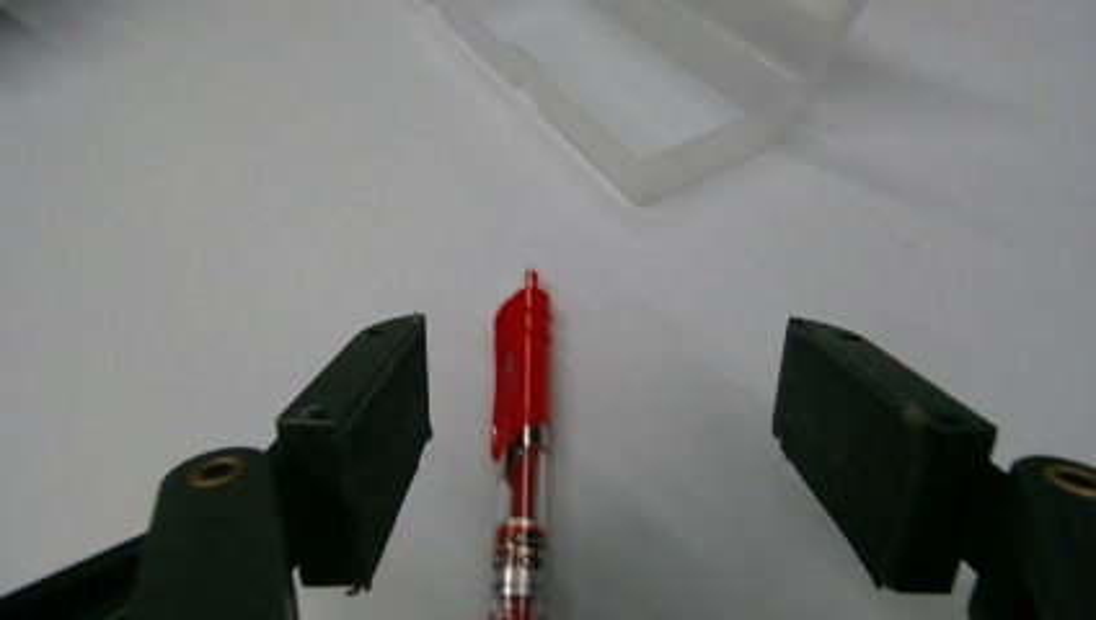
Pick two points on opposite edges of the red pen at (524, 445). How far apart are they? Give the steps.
Actual size: about 1.4 cm
Edge pixels: (492, 445), (546, 446)
Size in pixels = sqrt((546 - 492)^2 + (446 - 445)^2) = 54 px
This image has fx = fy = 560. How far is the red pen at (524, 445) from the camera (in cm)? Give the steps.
Distance from the camera = focal length * actual size / size in pixels = 560 * 1.4 / 54 = 14.5 cm
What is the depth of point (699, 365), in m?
0.154
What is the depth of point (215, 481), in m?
0.064
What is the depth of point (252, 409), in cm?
15.9
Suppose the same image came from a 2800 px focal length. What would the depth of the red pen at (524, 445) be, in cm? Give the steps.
Distance from the camera = focal length * actual size / size in pixels = 2800 * 1.4 / 54 = 72.6 cm
